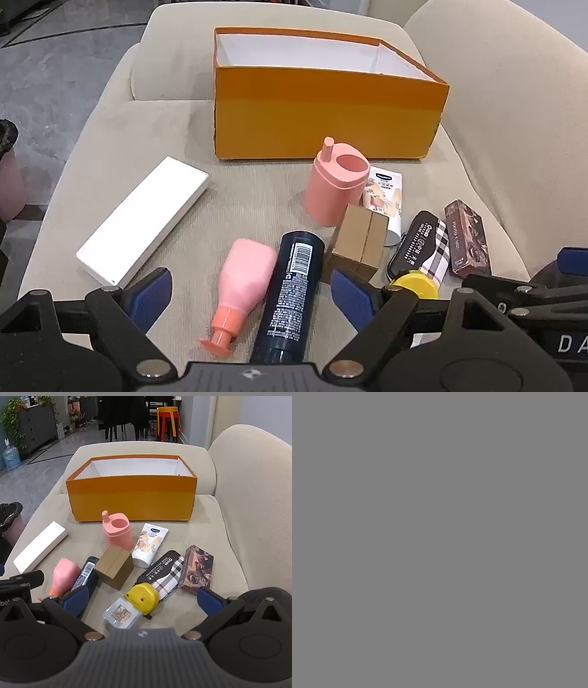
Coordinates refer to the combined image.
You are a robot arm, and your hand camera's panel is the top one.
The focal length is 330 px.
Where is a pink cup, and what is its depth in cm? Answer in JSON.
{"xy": [332, 187], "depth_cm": 30.3}
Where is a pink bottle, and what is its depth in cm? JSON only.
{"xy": [245, 284], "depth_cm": 26.0}
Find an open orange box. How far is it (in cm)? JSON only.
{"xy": [326, 112], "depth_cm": 34.7}
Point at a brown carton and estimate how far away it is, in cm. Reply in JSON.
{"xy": [358, 241], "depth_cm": 26.8}
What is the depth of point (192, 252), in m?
0.31
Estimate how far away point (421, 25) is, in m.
0.61
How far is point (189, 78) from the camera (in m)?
0.52
